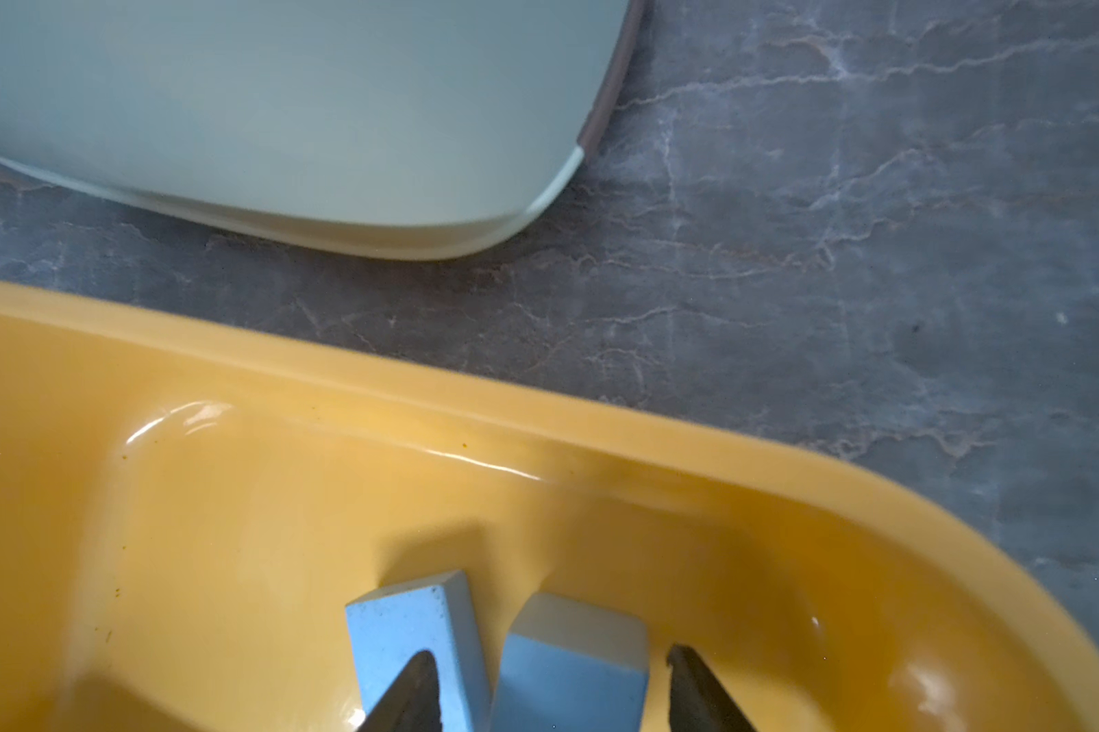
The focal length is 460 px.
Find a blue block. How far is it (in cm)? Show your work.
Position in the image: (573, 677)
Edge pixels: (495, 695), (640, 722)
Size in the image = √((640 − 495)² + (722 − 695)²) = 147 px
Real size ≈ 2.9 cm
Depth = focal length × real size ÷ size in the image = 460 × 2.9 ÷ 147 = 9.1 cm
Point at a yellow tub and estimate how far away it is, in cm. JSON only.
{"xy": [170, 483], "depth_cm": 14.7}
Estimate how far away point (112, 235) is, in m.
0.165
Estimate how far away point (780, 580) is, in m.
0.111
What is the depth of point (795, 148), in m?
0.120
